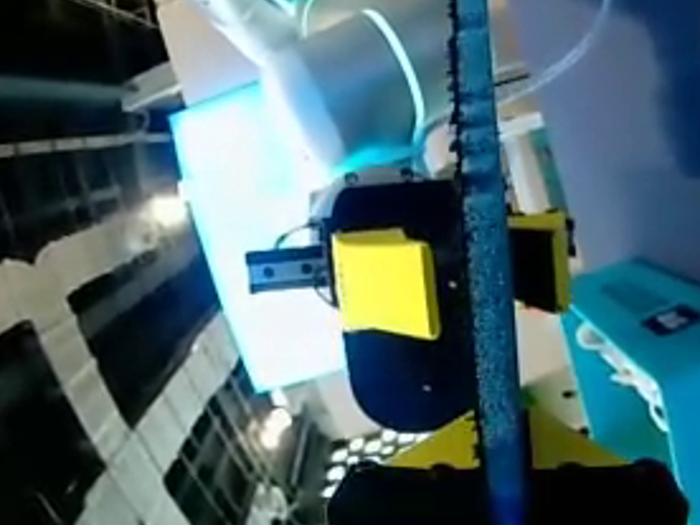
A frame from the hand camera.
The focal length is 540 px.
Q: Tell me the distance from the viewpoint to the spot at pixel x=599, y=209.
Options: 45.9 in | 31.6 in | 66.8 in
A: 31.6 in
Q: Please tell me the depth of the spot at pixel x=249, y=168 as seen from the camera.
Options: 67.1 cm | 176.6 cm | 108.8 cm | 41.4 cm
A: 176.6 cm
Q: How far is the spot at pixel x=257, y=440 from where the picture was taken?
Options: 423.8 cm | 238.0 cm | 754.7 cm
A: 754.7 cm
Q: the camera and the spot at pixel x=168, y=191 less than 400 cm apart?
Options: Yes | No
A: No
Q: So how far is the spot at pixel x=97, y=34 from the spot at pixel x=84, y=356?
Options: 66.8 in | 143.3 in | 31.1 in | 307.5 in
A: 143.3 in
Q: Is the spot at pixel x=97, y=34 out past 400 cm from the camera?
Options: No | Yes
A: Yes
